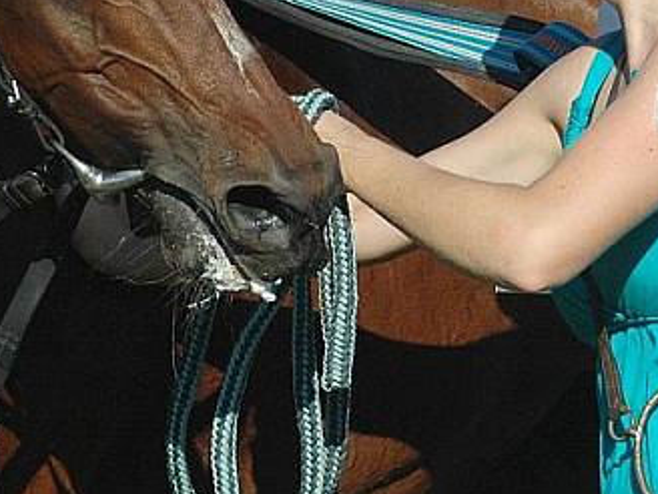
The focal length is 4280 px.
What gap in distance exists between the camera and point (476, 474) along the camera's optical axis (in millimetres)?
7763

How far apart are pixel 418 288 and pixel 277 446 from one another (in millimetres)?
533

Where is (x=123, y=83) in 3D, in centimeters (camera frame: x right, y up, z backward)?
(-25, 20, -525)

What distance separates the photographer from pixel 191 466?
6.60 metres

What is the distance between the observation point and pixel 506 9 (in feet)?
27.0

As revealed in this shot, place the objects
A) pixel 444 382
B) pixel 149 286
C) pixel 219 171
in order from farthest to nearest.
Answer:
1. pixel 444 382
2. pixel 149 286
3. pixel 219 171

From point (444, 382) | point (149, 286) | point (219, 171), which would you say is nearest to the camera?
point (219, 171)

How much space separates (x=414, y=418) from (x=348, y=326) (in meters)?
1.34

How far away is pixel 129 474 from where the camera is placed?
653cm

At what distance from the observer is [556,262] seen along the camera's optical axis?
5.09 meters

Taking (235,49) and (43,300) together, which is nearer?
(235,49)

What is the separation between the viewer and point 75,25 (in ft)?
17.3

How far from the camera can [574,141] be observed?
5.59m

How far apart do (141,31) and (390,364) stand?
1.99 metres

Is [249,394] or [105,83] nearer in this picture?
[105,83]

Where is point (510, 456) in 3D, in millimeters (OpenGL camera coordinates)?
(343, -396, -8088)

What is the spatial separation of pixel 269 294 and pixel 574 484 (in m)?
3.12

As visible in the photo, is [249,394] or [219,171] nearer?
[219,171]

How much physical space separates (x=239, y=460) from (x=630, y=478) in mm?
1433

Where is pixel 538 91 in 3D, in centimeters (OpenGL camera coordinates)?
(30, 22, -615)

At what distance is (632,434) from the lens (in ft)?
17.6

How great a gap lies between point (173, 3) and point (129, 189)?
0.80 ft

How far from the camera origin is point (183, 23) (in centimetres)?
524
